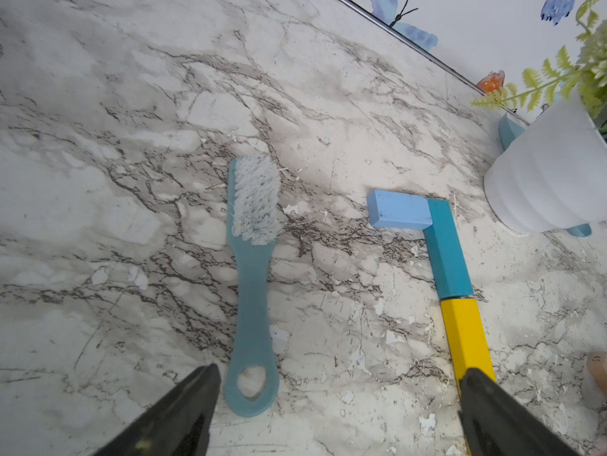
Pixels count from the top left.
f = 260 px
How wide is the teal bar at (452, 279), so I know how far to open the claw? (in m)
0.030 meters
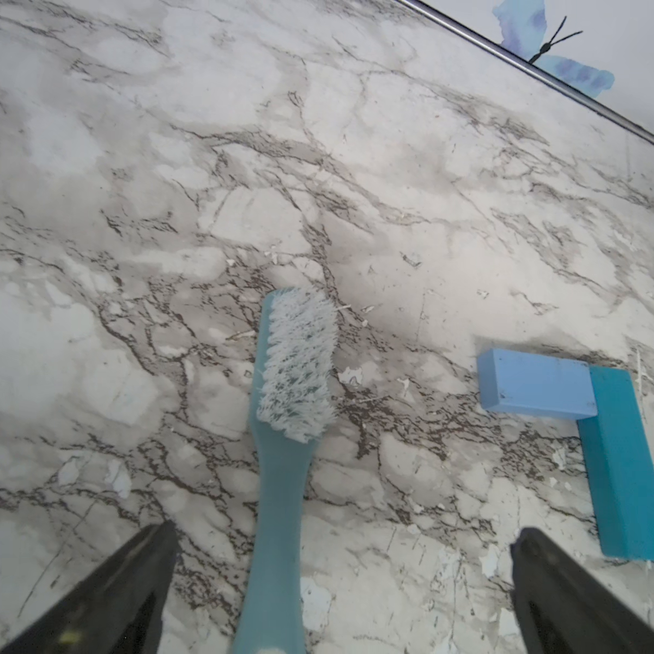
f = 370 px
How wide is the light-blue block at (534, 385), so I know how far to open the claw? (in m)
0.031 meters
